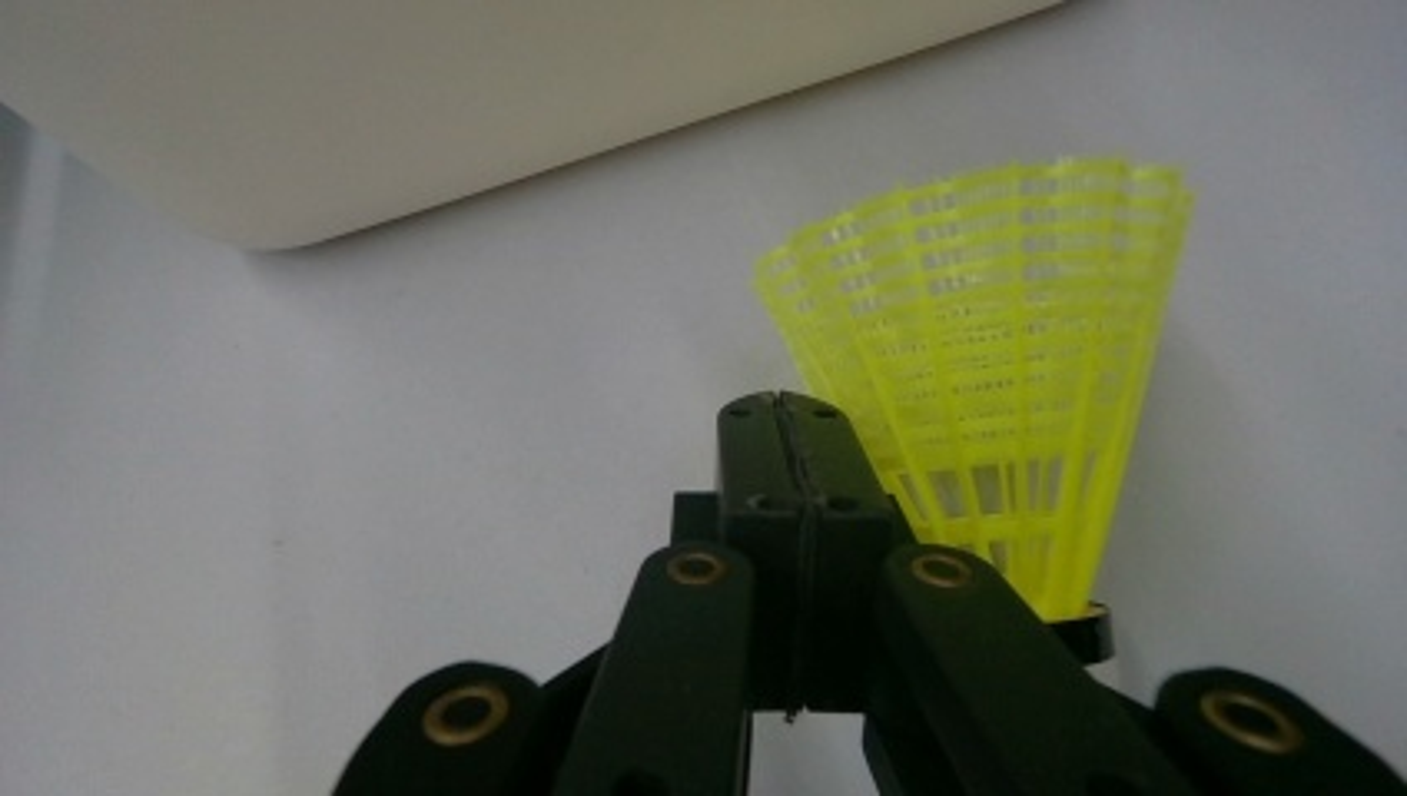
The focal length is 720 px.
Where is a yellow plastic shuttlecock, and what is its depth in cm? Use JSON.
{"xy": [963, 300], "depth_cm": 10.0}
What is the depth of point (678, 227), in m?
0.163
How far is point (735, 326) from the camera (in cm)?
15.0
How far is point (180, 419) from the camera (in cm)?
15.8
